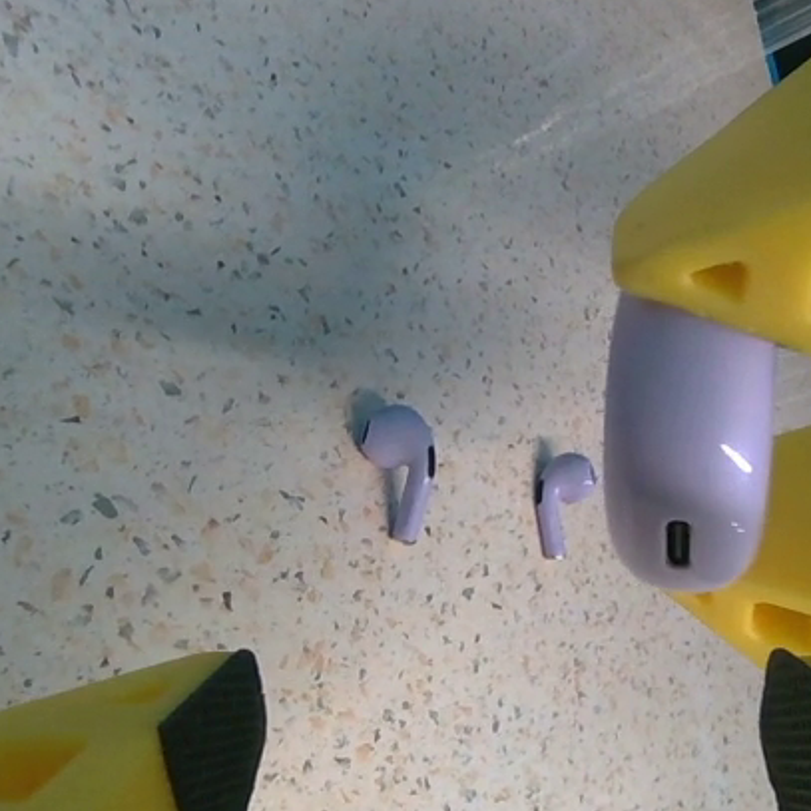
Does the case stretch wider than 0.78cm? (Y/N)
Y
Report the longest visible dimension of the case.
~3.4cm
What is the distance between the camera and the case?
~8.6cm
